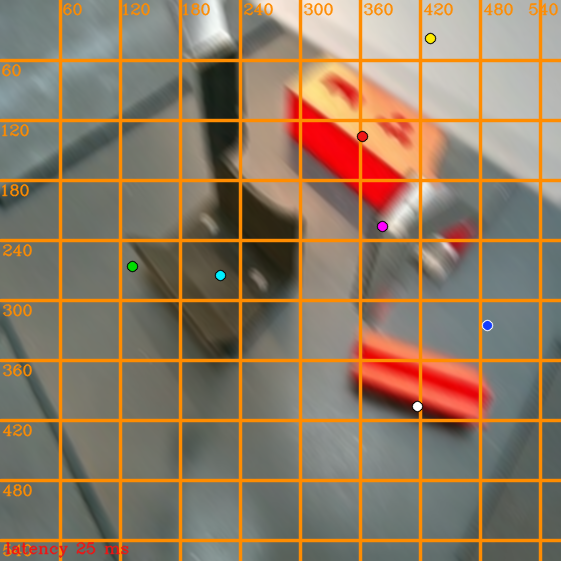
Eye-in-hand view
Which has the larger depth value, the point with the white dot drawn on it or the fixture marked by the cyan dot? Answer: The fixture marked by the cyan dot is further away.
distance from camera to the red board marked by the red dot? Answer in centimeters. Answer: Looks like 36.5 centimetres.
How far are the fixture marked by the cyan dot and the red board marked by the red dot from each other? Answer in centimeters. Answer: 18.7 centimetres
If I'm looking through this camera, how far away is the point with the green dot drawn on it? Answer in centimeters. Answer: Close to 35.1 centimetres.
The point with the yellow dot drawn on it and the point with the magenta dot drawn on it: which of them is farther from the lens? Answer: It's the point with the magenta dot drawn on it.
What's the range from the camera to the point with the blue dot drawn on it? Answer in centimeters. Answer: The depth is 32.6 centimetres.
